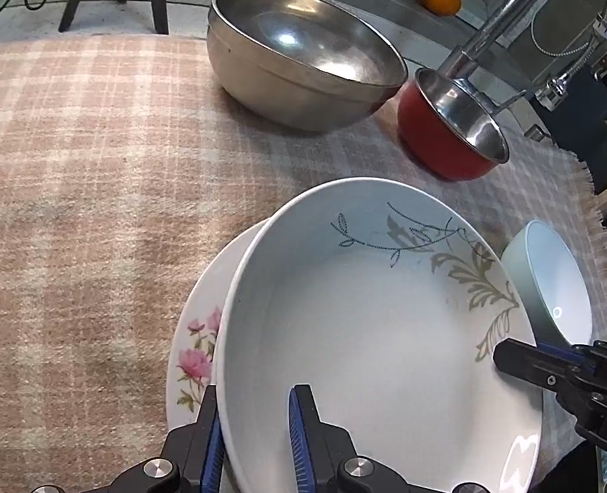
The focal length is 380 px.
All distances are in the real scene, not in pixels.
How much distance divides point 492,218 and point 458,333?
191 millimetres

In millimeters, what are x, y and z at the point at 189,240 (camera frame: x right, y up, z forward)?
(-60, 4, 192)

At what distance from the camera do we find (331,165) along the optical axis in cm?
26.5

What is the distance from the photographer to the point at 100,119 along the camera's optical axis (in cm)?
20.6

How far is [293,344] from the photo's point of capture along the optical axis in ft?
0.488

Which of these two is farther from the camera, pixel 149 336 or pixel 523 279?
pixel 523 279

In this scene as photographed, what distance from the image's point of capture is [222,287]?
15.9cm

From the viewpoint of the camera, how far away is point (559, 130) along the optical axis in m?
0.600

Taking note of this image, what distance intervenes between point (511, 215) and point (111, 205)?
380 millimetres

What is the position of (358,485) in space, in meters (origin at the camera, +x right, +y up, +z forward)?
(0.013, -0.051, 0.069)

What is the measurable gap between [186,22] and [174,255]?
32.3 centimetres

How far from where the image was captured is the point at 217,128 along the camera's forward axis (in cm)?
23.9

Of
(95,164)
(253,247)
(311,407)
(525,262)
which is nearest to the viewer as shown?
(311,407)

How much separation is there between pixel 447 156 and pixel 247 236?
0.649 feet

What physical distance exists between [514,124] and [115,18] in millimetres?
689

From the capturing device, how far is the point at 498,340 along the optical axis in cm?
19.1

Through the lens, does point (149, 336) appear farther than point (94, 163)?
No

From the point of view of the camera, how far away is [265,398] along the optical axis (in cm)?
12.9

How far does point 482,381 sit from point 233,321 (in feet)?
0.484

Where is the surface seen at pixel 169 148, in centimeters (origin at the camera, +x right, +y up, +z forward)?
(-8.0, 6.1, 21.3)

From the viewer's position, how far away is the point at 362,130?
0.306 metres

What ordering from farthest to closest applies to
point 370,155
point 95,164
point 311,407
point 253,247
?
point 370,155 > point 95,164 > point 253,247 > point 311,407
